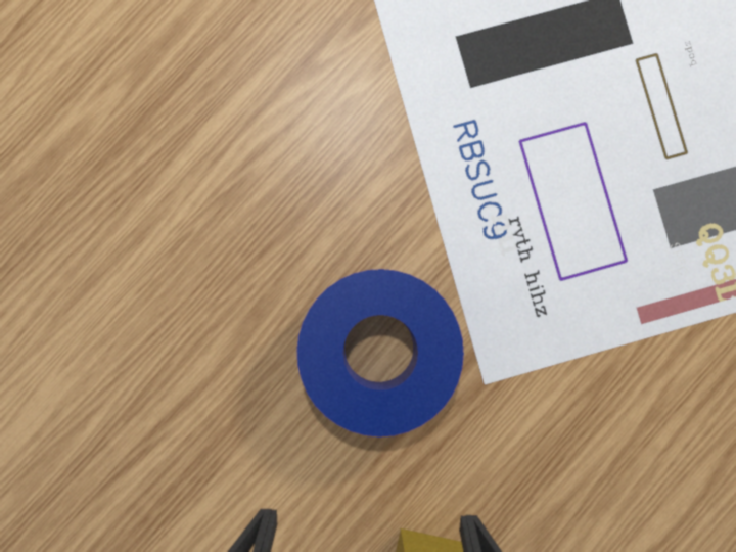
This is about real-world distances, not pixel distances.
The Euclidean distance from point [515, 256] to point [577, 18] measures 118 millimeters.
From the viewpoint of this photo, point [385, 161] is 227 millimeters away.
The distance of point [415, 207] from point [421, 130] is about 36 millimeters.
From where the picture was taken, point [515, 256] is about 226 millimeters away.
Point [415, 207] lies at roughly 226 millimeters from the camera.
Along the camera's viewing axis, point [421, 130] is 227 millimeters out.
